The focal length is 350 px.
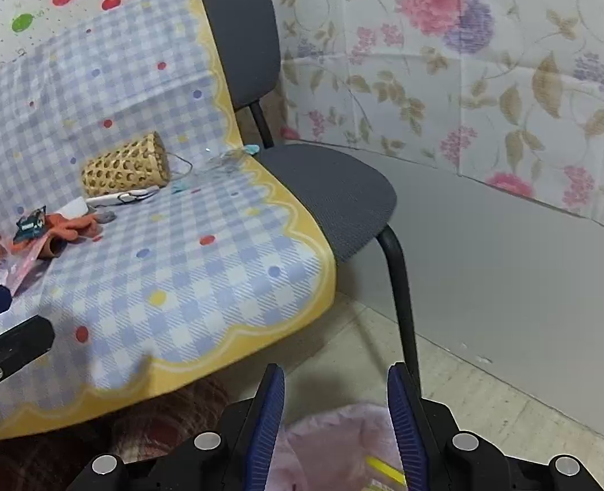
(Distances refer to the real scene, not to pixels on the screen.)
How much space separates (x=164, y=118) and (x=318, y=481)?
59.4 cm

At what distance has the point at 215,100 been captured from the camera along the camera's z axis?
1.827ft

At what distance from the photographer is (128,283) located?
29.3cm

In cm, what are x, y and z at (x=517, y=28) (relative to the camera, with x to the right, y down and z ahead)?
(25.9, -28.8, 32.0)

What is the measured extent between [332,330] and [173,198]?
1.706 ft

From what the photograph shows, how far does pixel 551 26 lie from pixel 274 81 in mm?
449

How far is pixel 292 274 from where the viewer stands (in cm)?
29.0

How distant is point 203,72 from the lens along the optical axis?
0.530 m

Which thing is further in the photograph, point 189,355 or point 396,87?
point 396,87

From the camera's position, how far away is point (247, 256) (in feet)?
0.974

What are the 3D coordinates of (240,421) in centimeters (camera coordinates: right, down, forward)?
(-1.7, 4.6, 8.5)

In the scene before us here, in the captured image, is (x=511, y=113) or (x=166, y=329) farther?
(x=511, y=113)

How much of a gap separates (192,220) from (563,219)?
482 millimetres

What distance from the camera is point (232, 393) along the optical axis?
2.368ft

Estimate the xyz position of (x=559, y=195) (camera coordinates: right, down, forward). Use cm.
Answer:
(34.5, -8.0, 38.2)

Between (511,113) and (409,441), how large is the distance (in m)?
0.464

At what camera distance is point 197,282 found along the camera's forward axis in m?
0.283

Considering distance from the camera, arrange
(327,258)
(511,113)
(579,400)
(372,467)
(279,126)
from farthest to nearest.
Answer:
1. (279,126)
2. (579,400)
3. (511,113)
4. (372,467)
5. (327,258)

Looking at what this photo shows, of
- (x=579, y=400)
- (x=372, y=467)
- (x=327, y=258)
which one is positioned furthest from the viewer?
(x=579, y=400)

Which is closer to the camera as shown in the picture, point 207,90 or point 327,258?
point 327,258

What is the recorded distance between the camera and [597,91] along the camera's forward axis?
0.913ft

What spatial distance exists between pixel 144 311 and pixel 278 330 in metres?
0.116

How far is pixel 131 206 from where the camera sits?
474 mm
